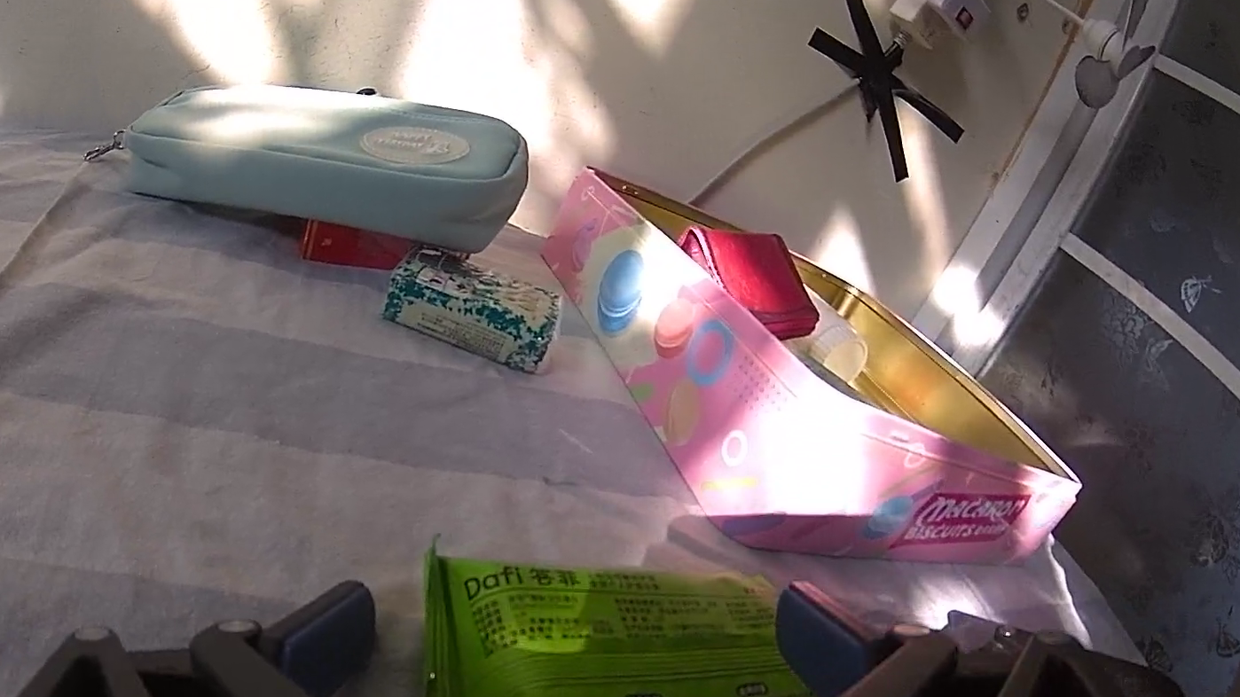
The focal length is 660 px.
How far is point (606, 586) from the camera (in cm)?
15.8
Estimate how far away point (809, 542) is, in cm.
26.0
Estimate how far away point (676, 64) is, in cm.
44.6
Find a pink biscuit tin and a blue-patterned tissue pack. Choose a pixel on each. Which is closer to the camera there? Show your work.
Pink biscuit tin: at (788, 460), depth ≈ 23.3 cm
Blue-patterned tissue pack: at (482, 312), depth ≈ 27.6 cm
Compare the depths: 23.3 < 27.6
Closer to the camera: pink biscuit tin
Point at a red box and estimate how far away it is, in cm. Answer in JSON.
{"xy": [334, 244], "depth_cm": 30.0}
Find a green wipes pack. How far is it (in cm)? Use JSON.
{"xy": [552, 669], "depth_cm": 13.1}
